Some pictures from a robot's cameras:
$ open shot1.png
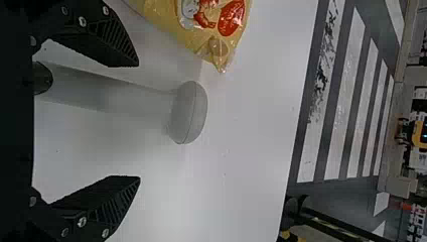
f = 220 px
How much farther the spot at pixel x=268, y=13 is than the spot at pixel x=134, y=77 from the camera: 14.9 centimeters.
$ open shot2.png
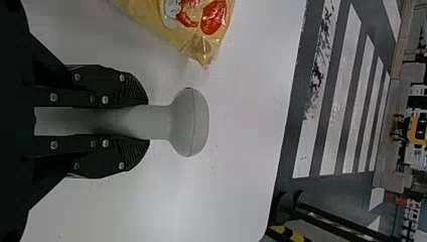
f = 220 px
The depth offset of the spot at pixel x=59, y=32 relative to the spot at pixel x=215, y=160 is -16.6 centimeters.
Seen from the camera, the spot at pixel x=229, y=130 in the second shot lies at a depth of 38.2 centimeters.
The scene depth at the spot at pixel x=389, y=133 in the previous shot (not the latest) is 507.5 centimeters.
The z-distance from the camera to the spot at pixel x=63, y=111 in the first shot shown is 19.2 centimeters.
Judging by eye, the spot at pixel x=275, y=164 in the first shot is 45.4 centimeters from the camera.
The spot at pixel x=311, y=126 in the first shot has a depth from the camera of 229.2 centimeters.
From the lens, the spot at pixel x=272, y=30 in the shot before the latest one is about 39.6 centimeters away.
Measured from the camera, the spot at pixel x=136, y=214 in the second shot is 28.0 centimeters away.
